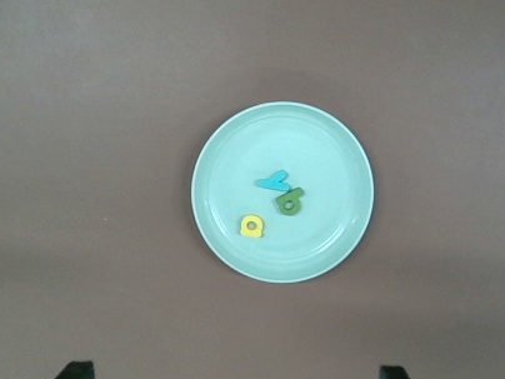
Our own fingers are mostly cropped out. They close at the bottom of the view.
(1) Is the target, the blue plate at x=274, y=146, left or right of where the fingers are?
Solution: right
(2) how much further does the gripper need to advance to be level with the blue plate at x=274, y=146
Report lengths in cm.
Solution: roughly 38.4 centimetres
